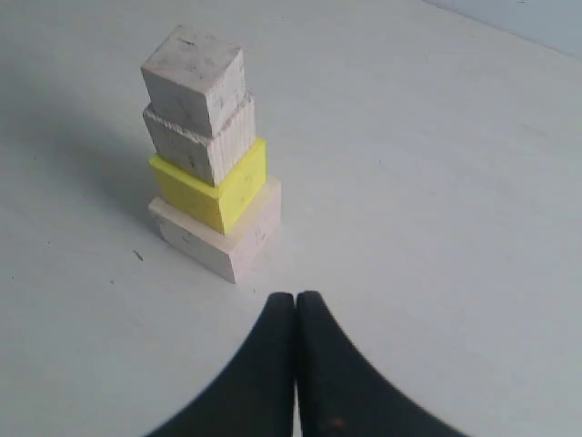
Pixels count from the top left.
| the small cube located at (195, 72) measured width | 57 millimeters |
| the yellow cube located at (216, 207) camera range | 315 millimeters |
| the small cube located at (195, 72) range from camera | 239 millimeters |
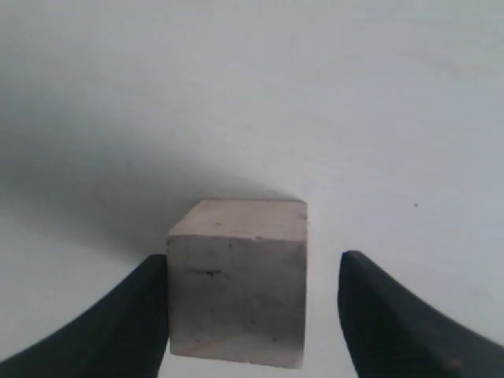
| the large pale wood cube measured width | 36 millimeters |
| the large pale wood cube camera range | 98 millimeters |
